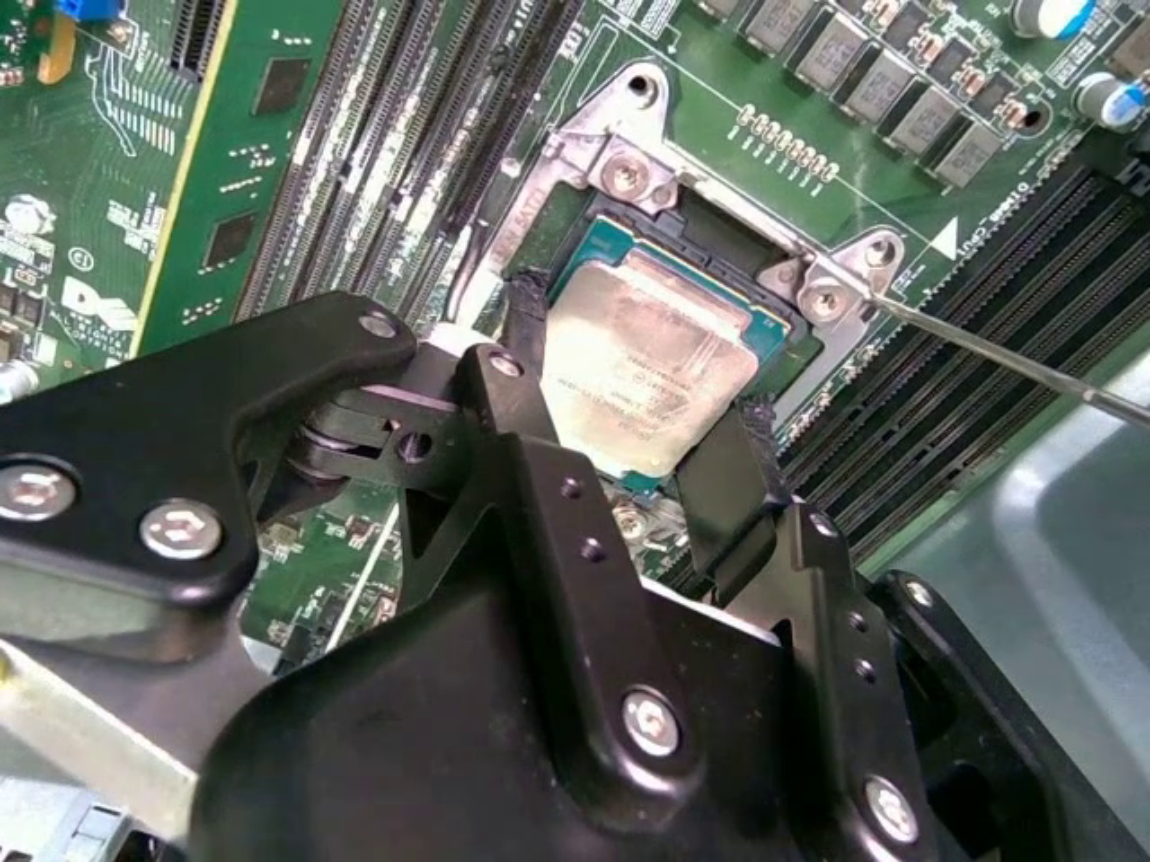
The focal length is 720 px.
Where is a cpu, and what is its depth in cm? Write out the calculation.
Position in the image: (651, 369)
Edges: (550, 308), (721, 410)
Size in the image = sqrt((721 - 550)^2 + (410 - 308)^2) = 199 px
Real size ≈ 4.2 cm
Depth = focal length * real size / size in the image = 720 * 4.2 / 199 = 15.2 cm
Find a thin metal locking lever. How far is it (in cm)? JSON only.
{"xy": [1003, 354], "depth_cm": 10.7}
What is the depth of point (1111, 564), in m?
0.140
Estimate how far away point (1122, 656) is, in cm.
13.0
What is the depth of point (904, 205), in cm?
13.3
